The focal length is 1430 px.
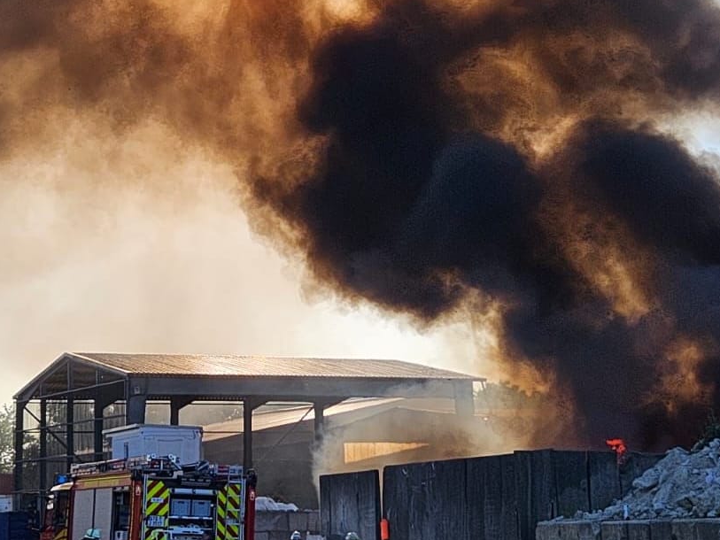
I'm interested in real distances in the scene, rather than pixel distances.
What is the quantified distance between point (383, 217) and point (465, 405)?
14.8 m

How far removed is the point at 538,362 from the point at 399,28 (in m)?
10.1

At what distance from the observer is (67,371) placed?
57.2m

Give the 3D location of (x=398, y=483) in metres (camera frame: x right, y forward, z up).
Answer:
(0.94, 35.90, -5.30)

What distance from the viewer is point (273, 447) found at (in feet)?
225

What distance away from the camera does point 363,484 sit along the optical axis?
3771 cm

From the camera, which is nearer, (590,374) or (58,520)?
(58,520)

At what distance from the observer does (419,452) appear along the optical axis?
2192 inches

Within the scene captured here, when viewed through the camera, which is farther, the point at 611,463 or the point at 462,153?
the point at 462,153

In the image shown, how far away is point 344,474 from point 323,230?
22.7 feet

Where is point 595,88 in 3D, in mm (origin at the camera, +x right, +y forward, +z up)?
(6492, 39411, 5018)

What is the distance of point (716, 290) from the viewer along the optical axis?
118ft

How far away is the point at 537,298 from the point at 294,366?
844 inches

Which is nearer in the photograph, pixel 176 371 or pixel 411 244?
pixel 411 244

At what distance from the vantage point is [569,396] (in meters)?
37.2

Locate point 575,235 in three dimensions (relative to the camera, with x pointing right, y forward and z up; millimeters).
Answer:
(5735, 38326, 917)

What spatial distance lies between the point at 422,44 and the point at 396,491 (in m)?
12.5

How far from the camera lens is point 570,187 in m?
38.4

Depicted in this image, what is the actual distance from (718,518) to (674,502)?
2026 mm

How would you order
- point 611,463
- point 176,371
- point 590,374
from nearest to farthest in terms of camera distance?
point 611,463 → point 590,374 → point 176,371

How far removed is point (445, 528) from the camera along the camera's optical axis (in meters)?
33.5

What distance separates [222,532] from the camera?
23.1 metres

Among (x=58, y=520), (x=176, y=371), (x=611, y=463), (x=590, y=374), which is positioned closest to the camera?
(x=58, y=520)
